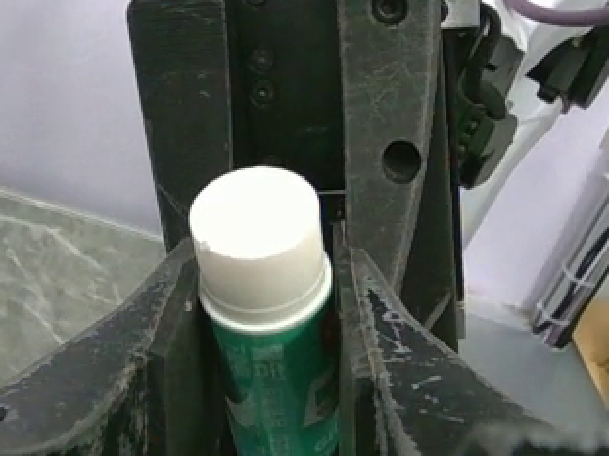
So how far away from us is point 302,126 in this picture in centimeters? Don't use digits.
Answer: nineteen centimetres
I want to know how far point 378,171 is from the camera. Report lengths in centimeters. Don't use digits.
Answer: seventeen centimetres
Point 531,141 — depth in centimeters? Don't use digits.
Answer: fifty-five centimetres
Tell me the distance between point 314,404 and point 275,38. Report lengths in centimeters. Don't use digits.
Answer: nine centimetres
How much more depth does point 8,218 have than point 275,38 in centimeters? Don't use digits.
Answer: sixty centimetres
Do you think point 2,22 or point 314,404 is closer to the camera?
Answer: point 314,404
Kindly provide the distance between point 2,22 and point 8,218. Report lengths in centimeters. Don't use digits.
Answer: eighteen centimetres
